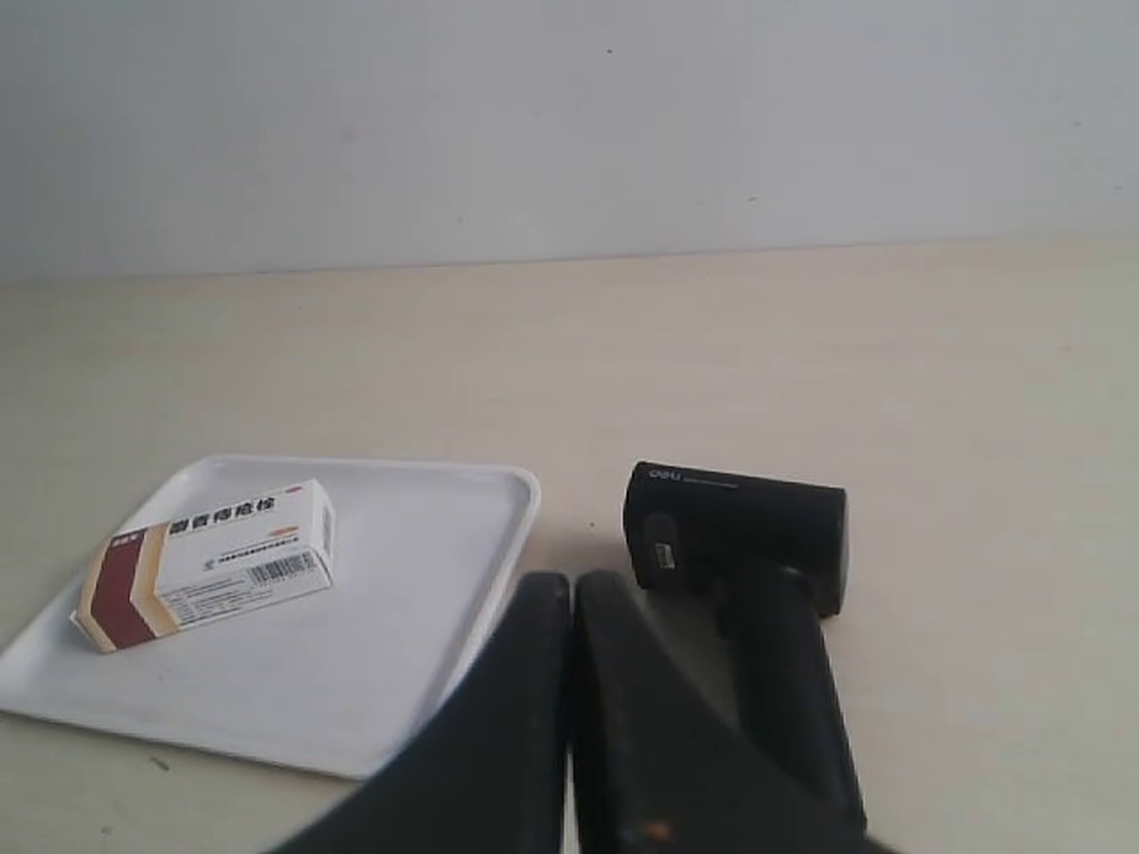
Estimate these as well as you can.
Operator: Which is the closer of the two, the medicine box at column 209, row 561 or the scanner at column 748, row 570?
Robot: The scanner
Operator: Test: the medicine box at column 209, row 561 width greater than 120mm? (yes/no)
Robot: No
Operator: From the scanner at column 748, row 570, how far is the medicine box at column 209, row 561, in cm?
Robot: 26.8cm
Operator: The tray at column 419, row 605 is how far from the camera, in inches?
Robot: 17.0in
